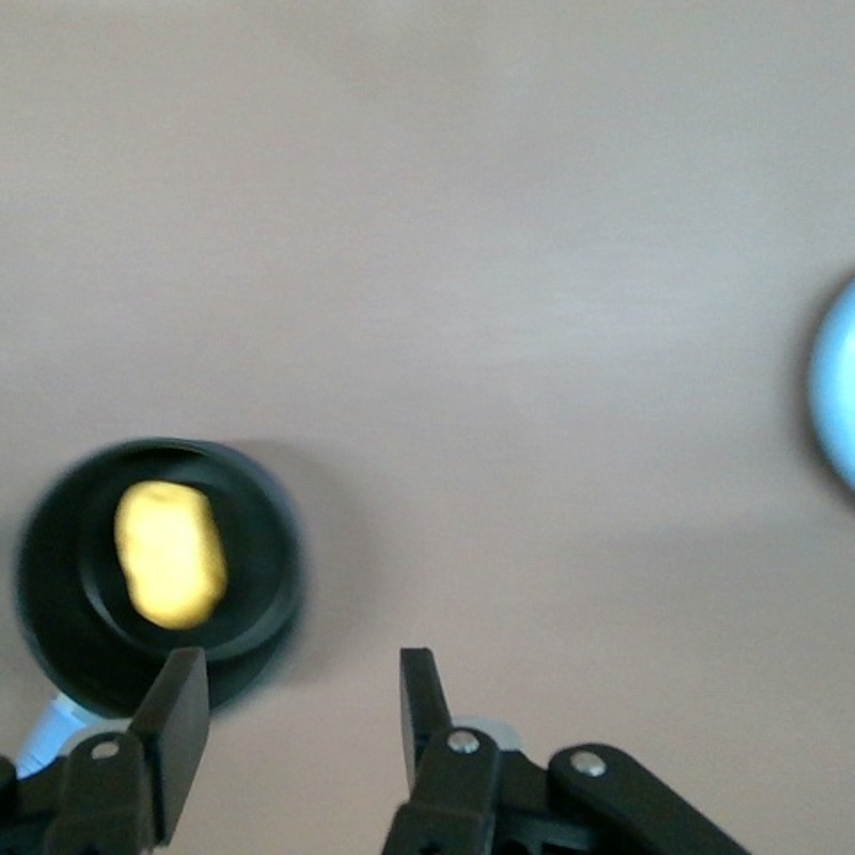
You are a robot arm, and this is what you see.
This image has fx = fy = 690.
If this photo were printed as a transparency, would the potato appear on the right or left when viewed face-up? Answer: left
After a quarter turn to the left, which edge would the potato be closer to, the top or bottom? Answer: bottom
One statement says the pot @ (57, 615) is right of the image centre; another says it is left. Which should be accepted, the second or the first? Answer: the second
